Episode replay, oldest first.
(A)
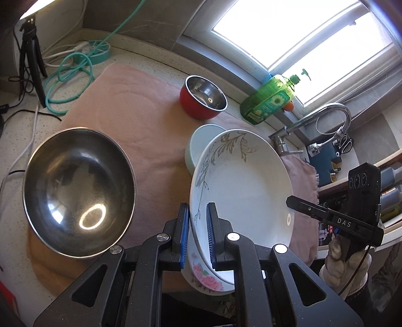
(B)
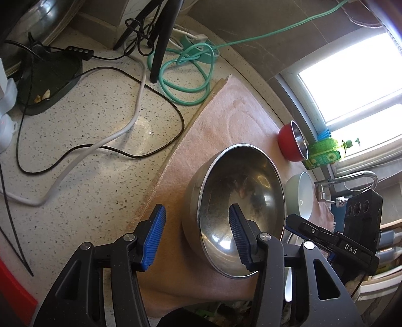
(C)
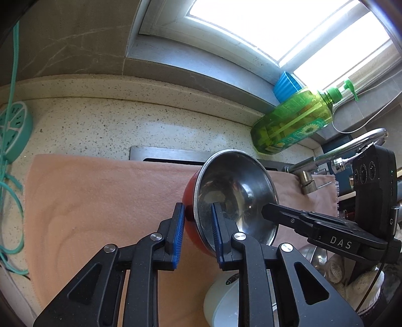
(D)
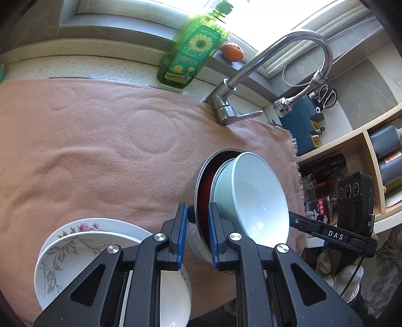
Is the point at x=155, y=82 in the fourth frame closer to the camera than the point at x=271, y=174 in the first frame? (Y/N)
N.

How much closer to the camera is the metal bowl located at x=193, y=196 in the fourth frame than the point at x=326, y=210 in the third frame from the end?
433 mm.

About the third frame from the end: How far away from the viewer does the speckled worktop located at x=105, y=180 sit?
165 mm.

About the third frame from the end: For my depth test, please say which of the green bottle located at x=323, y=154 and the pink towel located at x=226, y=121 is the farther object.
The green bottle.

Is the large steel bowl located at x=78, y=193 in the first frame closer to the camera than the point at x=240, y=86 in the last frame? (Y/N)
Y.

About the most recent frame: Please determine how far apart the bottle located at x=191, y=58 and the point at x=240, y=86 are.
259 mm.

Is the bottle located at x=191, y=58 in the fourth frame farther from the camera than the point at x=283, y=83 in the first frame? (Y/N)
N.

